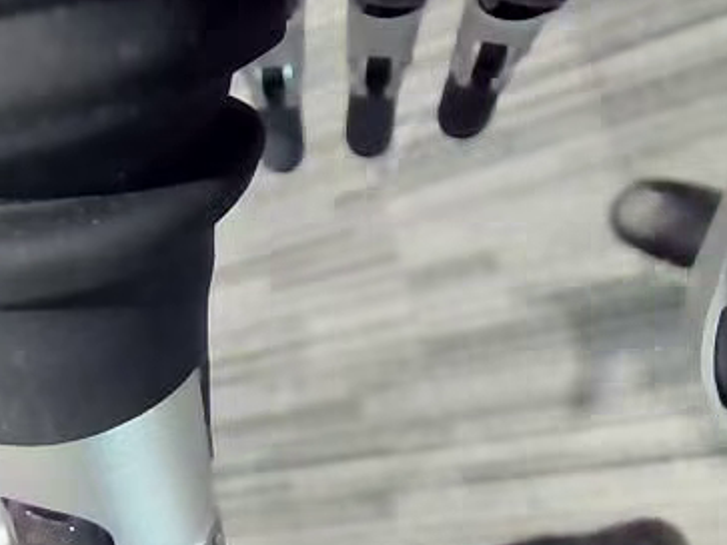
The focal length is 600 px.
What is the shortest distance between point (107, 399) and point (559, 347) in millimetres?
539

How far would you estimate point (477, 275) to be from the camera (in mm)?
583

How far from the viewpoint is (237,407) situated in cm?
68.0

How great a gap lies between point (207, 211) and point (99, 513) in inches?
1.53

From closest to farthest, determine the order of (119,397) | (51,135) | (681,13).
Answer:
(51,135) < (119,397) < (681,13)

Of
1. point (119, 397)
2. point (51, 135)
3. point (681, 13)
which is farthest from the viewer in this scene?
point (681, 13)

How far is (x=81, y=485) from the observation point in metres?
0.069

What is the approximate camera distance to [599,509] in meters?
0.563

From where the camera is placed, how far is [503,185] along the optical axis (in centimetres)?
57.3

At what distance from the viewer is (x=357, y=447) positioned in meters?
0.627

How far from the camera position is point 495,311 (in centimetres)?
57.8

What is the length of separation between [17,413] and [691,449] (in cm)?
57.6

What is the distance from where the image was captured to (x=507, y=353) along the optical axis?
0.575 metres

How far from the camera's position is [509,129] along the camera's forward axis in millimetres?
569

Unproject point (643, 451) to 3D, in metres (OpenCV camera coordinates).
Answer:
(0.235, 0.148, 0.547)

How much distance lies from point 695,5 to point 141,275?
0.604 metres

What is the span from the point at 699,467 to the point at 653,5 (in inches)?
15.50

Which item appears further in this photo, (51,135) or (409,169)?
(409,169)

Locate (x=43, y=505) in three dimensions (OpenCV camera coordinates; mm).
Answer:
(-37, 27, 70)

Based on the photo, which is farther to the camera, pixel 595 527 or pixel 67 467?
pixel 595 527

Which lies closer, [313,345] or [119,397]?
[119,397]

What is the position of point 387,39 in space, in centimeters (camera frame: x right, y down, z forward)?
(0.6, -5.3, 13.2)

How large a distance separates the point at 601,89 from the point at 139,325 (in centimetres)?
56.4
